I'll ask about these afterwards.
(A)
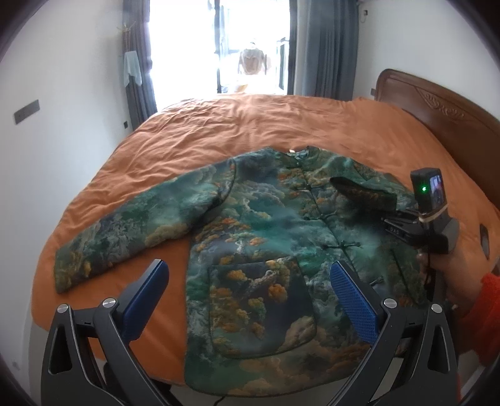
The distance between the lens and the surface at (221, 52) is 1917 millimetres.
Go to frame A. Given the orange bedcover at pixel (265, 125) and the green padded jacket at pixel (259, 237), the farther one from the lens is the orange bedcover.
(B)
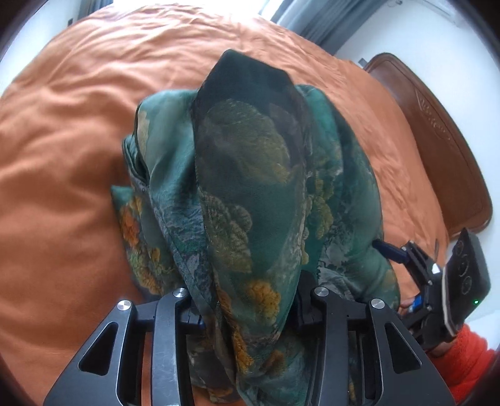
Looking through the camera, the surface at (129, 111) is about 157 millimetres away.
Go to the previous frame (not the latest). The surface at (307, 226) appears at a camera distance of 364 millimetres.
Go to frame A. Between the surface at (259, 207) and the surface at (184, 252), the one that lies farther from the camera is the surface at (259, 207).
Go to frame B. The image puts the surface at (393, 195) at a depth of 434 millimetres.
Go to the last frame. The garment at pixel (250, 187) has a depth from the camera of 64 millimetres.
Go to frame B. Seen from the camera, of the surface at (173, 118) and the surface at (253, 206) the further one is the surface at (173, 118).
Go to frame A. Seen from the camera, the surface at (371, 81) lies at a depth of 1598 millimetres.
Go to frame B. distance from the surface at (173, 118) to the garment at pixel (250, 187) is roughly 90 millimetres
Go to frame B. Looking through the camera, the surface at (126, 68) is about 181 millimetres away.
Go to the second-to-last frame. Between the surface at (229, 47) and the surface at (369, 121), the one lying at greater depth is the surface at (229, 47).
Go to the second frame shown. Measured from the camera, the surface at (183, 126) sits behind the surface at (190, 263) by 33 millimetres.
